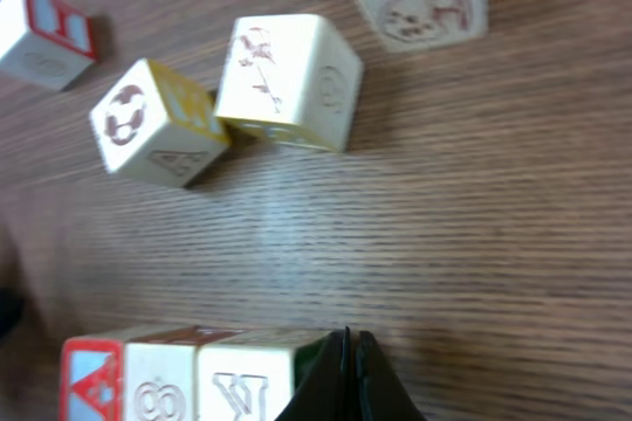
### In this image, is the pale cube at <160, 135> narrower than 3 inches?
yes

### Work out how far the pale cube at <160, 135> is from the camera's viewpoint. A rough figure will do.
about 5 inches

